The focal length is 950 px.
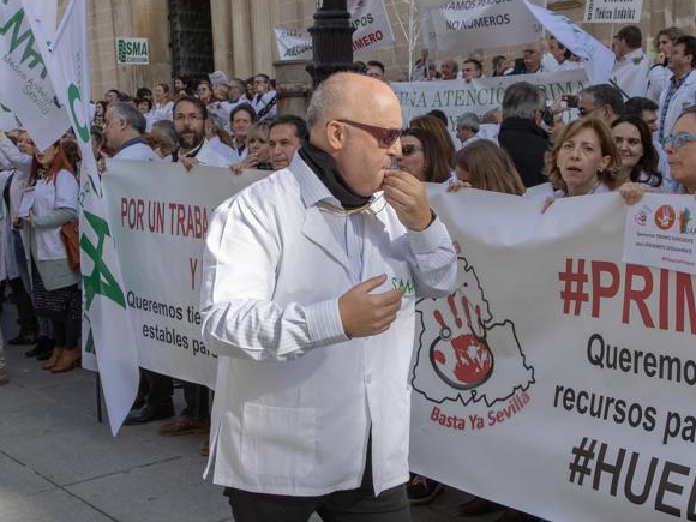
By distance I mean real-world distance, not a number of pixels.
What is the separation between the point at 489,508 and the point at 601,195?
1.72m

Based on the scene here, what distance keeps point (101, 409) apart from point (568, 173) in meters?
3.52

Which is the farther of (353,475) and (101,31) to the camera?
(101,31)

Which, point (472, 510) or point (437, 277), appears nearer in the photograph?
point (437, 277)

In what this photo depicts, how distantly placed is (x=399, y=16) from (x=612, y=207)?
11.7 m

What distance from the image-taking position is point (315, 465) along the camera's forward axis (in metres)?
2.34

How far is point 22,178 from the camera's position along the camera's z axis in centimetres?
754

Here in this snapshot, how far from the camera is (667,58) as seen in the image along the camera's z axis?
766 cm

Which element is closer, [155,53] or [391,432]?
[391,432]

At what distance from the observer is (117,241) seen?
18.6 ft

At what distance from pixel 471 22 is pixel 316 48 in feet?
15.5

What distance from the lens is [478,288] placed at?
3866 millimetres

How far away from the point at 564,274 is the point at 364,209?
4.41ft

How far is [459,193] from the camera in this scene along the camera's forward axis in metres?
3.99

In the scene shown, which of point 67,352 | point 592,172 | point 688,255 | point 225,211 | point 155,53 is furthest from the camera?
point 155,53

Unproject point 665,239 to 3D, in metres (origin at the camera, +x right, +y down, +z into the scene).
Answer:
(1.07, -0.07, 3.15)

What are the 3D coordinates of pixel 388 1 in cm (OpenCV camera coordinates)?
(63, -403, 1474)

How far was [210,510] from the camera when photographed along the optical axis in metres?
4.49

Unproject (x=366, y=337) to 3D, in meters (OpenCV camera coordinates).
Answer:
(0.05, 0.19, 2.29)

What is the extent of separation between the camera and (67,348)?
7.36m

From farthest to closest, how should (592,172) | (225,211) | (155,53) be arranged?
(155,53) → (592,172) → (225,211)

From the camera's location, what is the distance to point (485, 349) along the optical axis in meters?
3.83

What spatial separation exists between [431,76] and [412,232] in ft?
35.7
